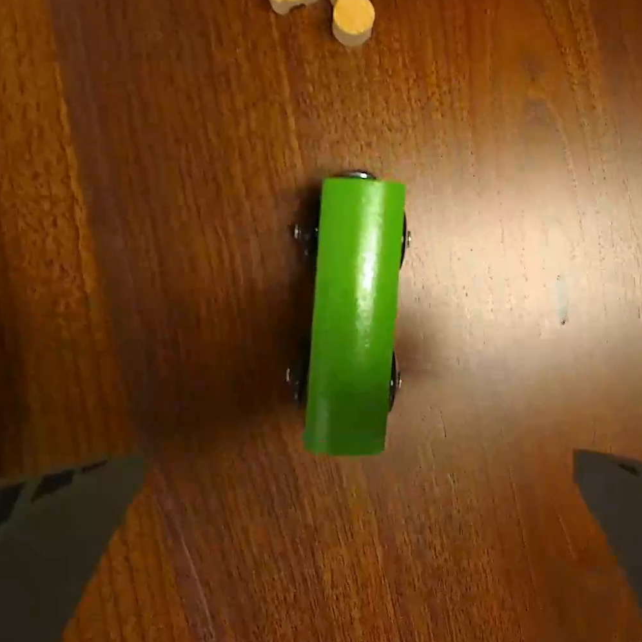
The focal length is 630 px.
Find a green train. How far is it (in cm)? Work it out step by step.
Location: (353, 314)
Opposite edges: (345, 455), (354, 172)
Apparent size = sqrt((354 - 345)^2 + (455 - 172)^2) = 283 px
Actual size: about 7.4 cm
Distance from the camera = focal length * actual size / apparent size = 630 * 7.4 / 283 = 16.5 cm
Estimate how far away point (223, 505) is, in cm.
19.8
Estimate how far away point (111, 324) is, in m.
0.190
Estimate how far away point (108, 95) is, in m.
0.183
